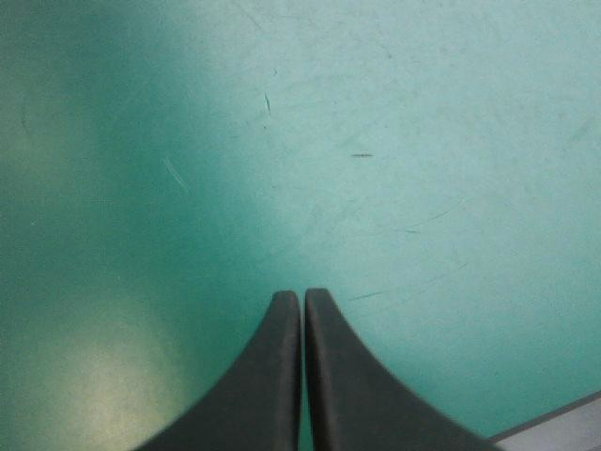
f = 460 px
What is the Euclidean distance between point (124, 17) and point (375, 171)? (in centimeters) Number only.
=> 14
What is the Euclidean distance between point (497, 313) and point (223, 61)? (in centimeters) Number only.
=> 16
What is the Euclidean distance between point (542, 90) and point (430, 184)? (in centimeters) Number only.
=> 7
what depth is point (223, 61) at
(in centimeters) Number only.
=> 22
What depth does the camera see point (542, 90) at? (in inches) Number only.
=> 8
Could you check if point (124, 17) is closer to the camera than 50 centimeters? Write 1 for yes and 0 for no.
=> 1
